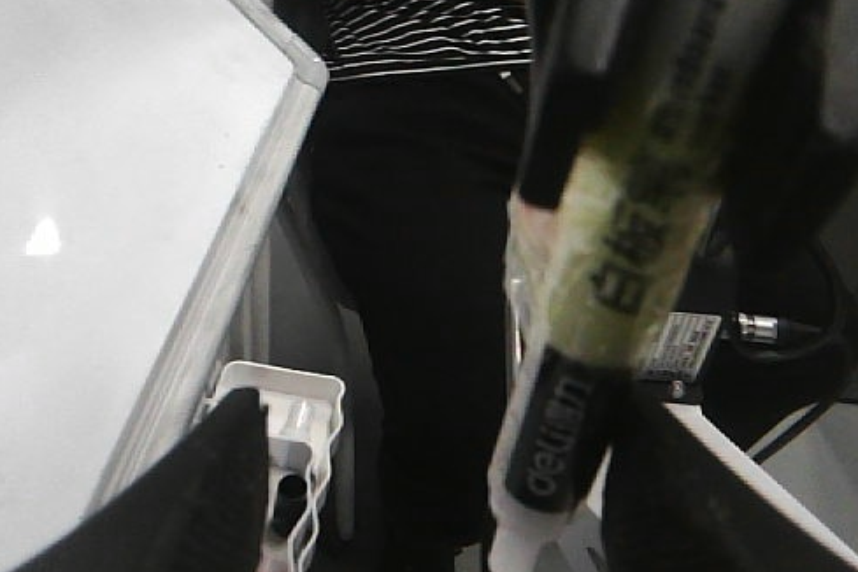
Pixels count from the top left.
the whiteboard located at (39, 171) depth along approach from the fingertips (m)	0.192
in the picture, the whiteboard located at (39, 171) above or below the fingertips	above
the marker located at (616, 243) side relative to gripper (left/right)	right
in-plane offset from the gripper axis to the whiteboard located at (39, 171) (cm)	left 13.7 and down 2.3
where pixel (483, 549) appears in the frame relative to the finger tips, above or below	below
